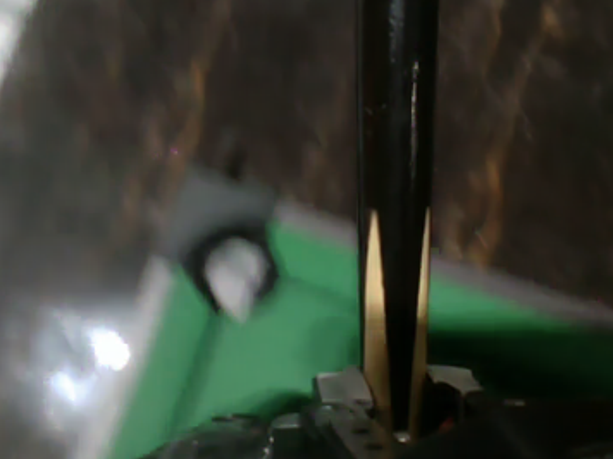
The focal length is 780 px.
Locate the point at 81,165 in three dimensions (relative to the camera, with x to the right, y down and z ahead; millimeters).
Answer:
(-104, -29, 354)

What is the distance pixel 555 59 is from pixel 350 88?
0.10 m

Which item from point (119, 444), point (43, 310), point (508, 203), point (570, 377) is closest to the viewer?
point (119, 444)

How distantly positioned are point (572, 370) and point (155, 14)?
9.57 inches

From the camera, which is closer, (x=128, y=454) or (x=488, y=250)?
(x=128, y=454)

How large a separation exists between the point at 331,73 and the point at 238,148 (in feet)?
0.19

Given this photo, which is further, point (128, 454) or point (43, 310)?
point (43, 310)

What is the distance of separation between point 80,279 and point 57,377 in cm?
4.3

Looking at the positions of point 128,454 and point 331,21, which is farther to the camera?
point 331,21

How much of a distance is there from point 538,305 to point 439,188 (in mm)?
97

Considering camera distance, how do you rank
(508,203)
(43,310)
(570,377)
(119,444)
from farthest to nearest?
(508,203) → (43,310) → (570,377) → (119,444)

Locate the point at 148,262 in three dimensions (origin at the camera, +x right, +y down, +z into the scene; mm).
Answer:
(-71, 15, 347)

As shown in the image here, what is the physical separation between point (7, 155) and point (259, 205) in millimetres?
143

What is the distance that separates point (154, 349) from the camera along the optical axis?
27.0 centimetres

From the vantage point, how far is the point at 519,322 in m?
0.28

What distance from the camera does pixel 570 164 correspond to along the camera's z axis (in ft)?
1.22

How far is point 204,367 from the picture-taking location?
28.4 cm

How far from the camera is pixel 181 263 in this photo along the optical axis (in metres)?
0.28

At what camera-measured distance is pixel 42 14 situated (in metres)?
0.37

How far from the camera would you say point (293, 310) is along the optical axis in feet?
0.96

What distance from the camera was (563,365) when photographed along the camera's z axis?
11.16 inches

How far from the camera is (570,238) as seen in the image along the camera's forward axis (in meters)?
0.36

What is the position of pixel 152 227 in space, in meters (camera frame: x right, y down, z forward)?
(-0.070, -0.001, 0.350)
